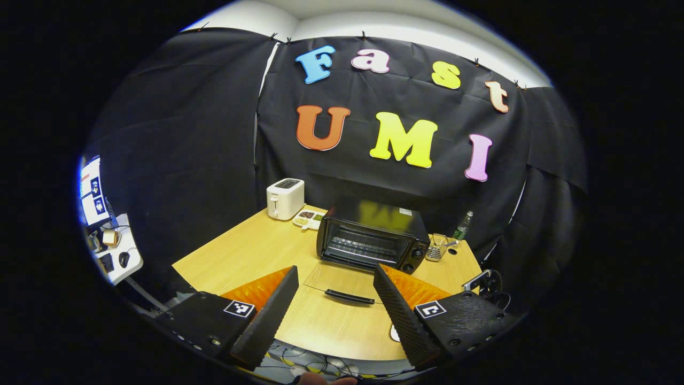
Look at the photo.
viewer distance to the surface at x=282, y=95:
0.776 meters
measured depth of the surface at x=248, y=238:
0.562 meters
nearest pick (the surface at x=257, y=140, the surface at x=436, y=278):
the surface at x=436, y=278
